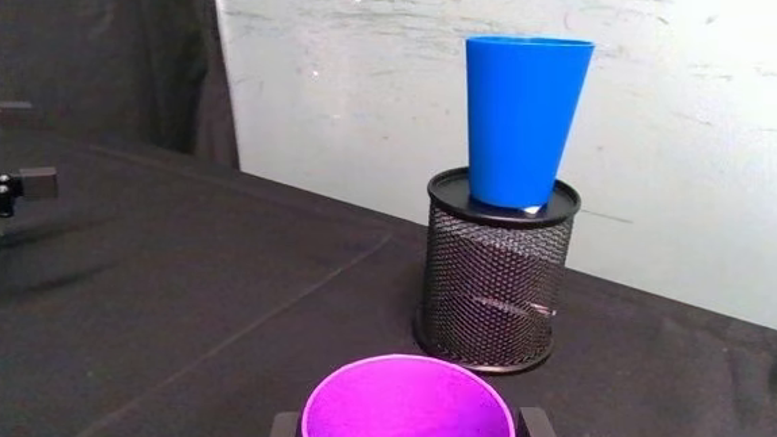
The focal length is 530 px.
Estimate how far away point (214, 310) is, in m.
0.360
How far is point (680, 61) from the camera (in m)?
0.558
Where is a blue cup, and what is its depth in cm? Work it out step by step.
Pixel: (526, 80)
Edges: (524, 209), (530, 38)
Span in the image = sqrt((530 - 524)^2 + (209 - 38)^2) = 171 px
True span ≈ 8.6 cm
Depth = focal length * true span / span in the image = 530 * 8.6 / 171 = 26.7 cm
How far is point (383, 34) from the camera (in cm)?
76.8
